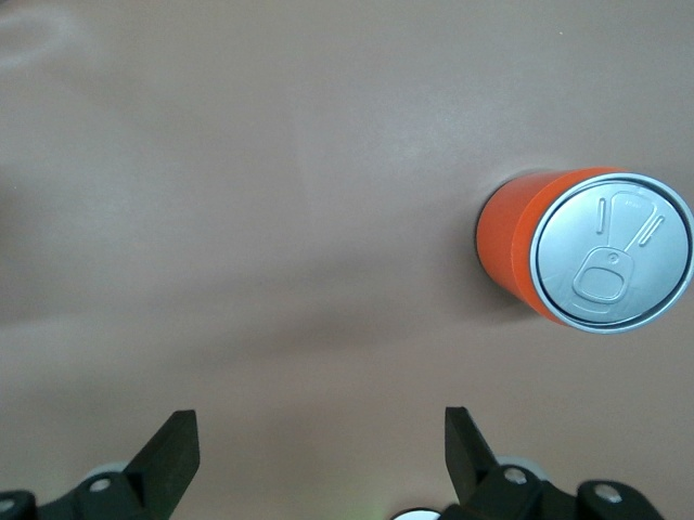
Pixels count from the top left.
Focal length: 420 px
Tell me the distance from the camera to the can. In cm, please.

42.2cm.

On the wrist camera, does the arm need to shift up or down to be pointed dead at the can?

Up.

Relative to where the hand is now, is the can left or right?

Right.

